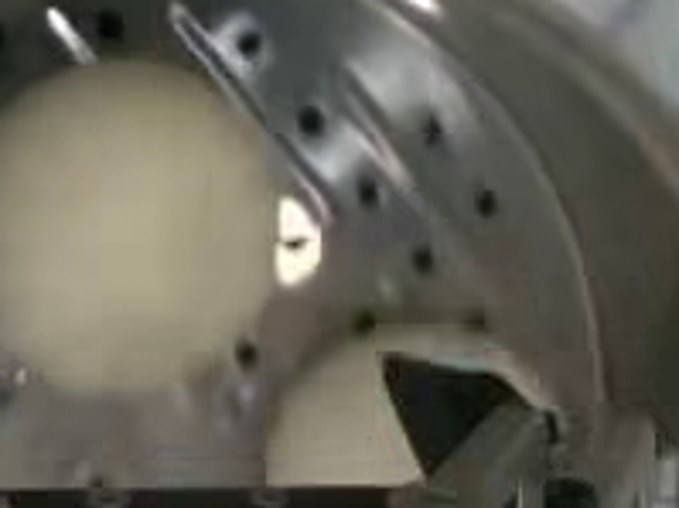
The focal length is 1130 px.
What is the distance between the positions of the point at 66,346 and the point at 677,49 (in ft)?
1.10

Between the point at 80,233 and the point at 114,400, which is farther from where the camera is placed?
the point at 114,400

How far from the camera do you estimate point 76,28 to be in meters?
0.25

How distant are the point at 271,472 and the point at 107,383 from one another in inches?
2.76

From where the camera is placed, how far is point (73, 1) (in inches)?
9.91

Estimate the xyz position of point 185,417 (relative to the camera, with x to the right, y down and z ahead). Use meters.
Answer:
(-0.040, 0.042, 0.293)

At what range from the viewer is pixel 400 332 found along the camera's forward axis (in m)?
0.31

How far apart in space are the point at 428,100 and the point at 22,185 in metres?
0.11

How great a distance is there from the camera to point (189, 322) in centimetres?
23.6

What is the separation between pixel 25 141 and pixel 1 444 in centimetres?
8.7

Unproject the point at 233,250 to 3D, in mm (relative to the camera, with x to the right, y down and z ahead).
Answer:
(-23, -1, 240)

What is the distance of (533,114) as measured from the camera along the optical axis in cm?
29.3

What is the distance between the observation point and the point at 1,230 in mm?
229

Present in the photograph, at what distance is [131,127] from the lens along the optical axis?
23.1 centimetres

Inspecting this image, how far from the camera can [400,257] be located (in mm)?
303

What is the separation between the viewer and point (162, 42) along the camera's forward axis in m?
0.26

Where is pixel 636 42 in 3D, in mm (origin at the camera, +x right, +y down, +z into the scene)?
(117, -87, 480)

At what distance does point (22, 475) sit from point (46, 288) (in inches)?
3.07

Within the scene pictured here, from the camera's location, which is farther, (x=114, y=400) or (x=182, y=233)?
(x=114, y=400)

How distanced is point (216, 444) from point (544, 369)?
0.305ft
